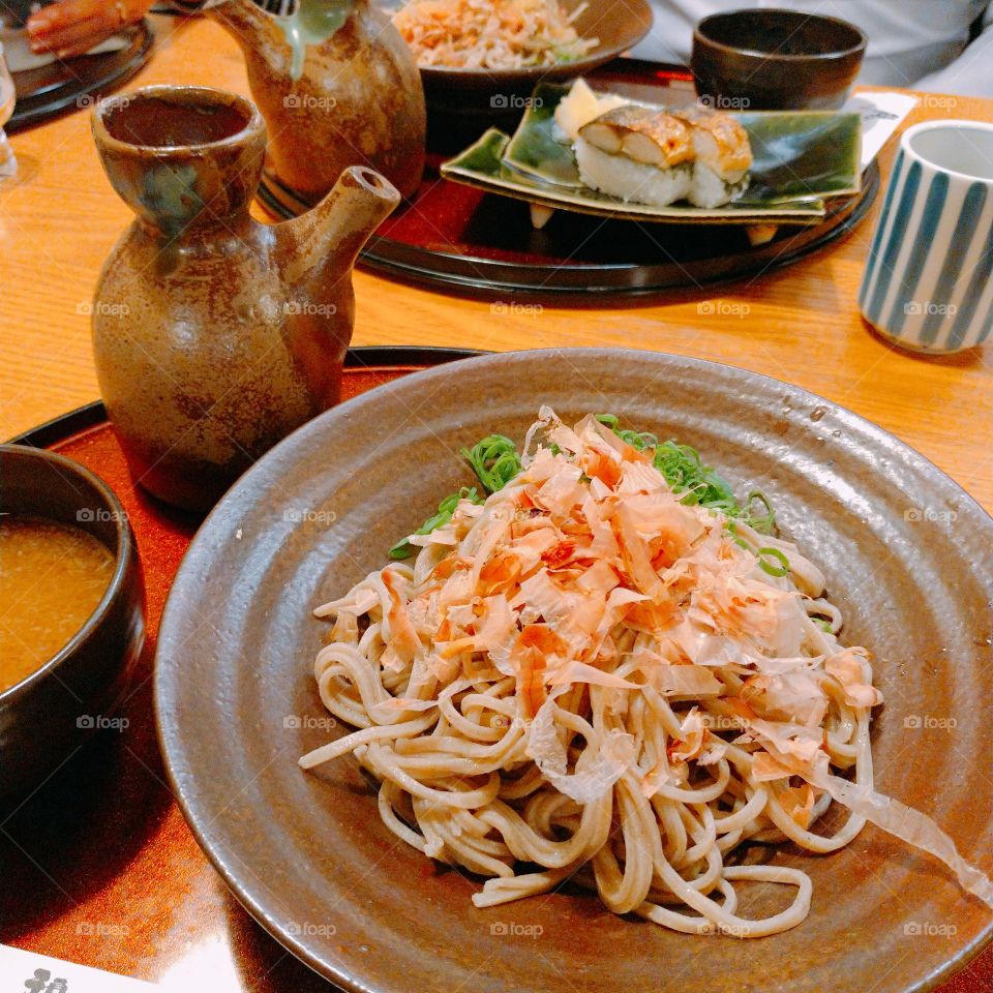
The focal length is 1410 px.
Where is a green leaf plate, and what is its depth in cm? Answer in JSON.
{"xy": [770, 194], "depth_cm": 64.4}
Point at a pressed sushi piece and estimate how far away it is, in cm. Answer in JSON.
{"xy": [636, 155], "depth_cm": 61.6}
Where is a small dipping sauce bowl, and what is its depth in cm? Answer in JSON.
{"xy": [775, 61], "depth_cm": 68.2}
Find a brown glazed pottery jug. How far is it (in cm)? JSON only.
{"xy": [216, 291], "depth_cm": 47.2}
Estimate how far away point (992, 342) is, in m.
0.597
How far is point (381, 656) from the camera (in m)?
0.453
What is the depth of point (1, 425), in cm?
53.4
